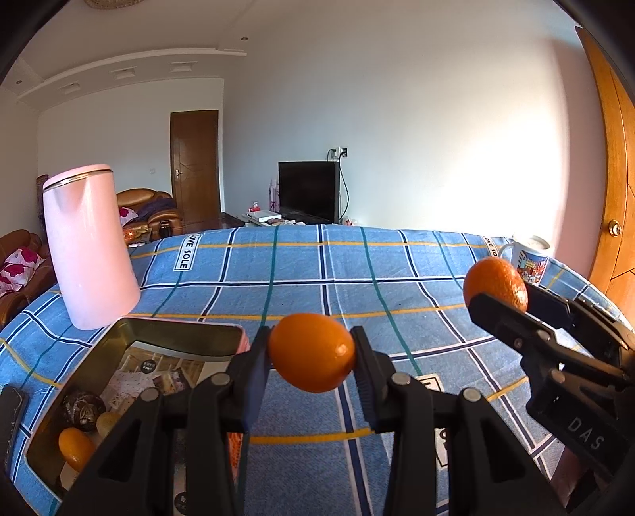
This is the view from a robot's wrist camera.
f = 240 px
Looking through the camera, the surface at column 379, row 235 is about 42.5 centimetres away.
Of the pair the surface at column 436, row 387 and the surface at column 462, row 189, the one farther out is the surface at column 462, row 189.
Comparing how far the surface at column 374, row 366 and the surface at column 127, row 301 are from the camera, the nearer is the surface at column 374, row 366.
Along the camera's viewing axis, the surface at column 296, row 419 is 16.3 centimetres out.
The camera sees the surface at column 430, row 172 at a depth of 117.0 centimetres.
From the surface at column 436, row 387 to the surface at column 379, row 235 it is 29.7 centimetres.
